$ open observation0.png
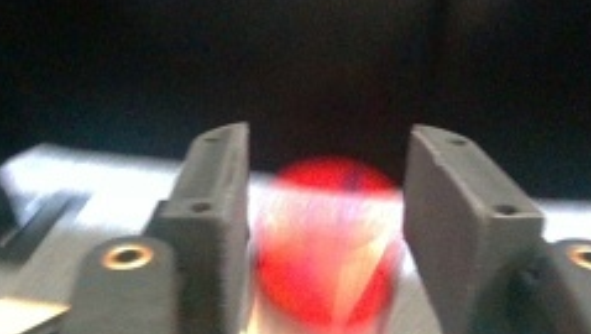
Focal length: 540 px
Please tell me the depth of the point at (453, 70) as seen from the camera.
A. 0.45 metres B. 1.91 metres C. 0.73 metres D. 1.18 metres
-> D
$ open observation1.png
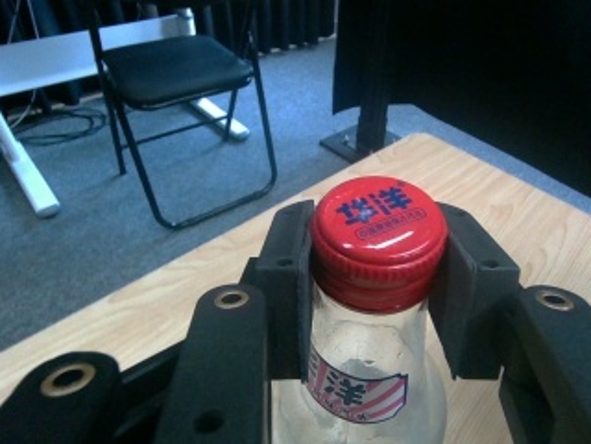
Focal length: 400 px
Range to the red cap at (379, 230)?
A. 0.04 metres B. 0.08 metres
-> B
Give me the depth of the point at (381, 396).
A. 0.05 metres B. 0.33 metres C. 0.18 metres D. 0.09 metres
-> D
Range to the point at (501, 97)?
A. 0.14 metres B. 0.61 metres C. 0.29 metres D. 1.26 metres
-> D
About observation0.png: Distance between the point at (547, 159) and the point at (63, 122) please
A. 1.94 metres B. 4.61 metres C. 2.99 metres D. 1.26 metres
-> D
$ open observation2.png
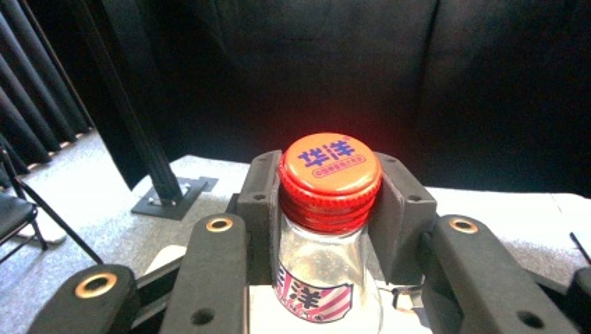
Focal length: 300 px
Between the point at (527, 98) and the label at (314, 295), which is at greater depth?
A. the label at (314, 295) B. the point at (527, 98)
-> B
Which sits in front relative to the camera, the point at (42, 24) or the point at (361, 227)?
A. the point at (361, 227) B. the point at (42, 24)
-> A
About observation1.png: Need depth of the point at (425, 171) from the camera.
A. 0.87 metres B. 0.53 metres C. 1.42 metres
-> B
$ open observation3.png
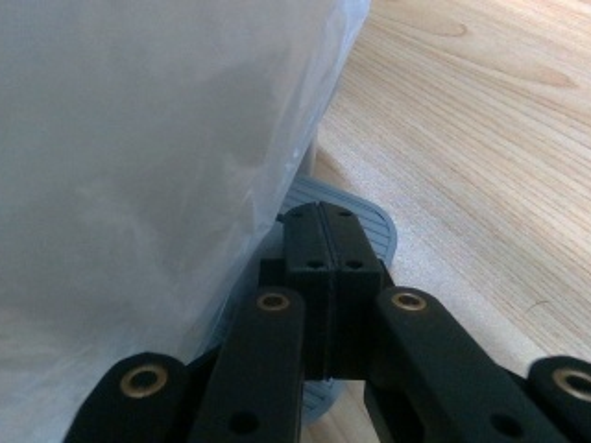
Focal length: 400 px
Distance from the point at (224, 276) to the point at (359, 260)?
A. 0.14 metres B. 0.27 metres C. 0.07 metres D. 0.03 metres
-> D
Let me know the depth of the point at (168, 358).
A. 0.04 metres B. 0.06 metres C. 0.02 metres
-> B
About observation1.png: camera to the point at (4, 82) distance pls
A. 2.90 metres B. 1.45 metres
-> B
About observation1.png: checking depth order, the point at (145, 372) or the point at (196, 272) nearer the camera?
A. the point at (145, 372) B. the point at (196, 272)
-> A
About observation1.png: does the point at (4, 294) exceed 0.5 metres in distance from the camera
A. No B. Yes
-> B
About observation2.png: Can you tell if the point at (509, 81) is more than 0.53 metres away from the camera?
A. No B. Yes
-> B
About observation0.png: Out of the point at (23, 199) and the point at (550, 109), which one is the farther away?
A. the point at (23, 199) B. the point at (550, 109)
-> A
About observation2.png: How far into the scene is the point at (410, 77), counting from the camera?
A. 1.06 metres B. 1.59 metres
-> A
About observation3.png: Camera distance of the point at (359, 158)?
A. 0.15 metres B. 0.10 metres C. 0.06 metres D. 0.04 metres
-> A
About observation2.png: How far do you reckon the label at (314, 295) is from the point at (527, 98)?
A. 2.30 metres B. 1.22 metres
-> B
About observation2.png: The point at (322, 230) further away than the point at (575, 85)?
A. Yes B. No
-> B
